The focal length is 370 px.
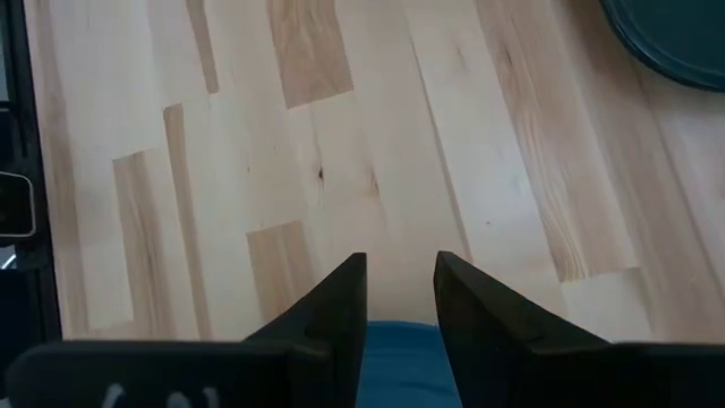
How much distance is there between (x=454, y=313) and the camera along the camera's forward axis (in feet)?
0.285

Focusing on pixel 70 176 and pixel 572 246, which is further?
pixel 70 176

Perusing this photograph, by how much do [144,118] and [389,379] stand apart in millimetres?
233

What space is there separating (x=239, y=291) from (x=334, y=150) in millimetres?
106

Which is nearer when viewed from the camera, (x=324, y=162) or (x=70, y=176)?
(x=324, y=162)

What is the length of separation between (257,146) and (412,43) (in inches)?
4.62

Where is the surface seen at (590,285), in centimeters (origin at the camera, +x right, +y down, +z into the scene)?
(12.3, 4.3, 20.0)

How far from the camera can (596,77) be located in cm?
21.0

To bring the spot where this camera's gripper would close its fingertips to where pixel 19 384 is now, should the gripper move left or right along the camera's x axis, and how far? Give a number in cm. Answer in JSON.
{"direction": "left", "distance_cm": 4.3}

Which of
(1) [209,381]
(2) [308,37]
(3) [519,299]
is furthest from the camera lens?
(2) [308,37]

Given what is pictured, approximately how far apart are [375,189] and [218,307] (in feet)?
0.404

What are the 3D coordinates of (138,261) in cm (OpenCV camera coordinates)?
(-15.1, 3.6, 24.0)

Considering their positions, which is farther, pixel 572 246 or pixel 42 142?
pixel 42 142

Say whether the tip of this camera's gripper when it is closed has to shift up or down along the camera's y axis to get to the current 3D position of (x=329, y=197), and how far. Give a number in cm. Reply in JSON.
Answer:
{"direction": "up", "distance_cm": 2.3}

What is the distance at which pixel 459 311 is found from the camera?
83 mm

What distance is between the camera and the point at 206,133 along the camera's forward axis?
24.2 cm

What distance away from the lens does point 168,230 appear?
0.785ft

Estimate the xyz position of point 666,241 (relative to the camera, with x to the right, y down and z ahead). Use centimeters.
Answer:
(16.2, 2.0, 19.7)

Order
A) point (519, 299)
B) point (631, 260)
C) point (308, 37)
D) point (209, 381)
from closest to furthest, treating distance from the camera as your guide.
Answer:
point (209, 381) < point (519, 299) < point (631, 260) < point (308, 37)

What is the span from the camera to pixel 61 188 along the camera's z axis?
0.255 meters

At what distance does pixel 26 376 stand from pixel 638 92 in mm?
265

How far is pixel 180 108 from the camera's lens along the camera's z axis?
0.247 metres

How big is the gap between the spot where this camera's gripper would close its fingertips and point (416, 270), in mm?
108

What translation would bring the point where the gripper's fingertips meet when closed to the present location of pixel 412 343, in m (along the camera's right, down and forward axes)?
(0.015, 0.060, 0.099)

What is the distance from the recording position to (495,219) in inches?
8.31

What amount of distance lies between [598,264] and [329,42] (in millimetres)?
208

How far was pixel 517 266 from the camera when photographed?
0.207 m
